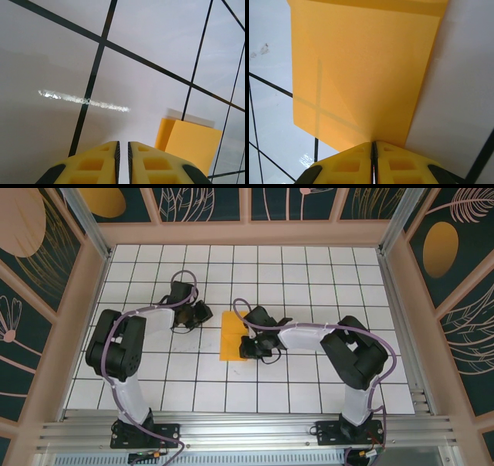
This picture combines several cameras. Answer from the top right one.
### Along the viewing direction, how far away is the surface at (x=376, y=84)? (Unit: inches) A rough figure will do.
About 3 inches

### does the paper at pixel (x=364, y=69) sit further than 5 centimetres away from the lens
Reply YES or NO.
YES

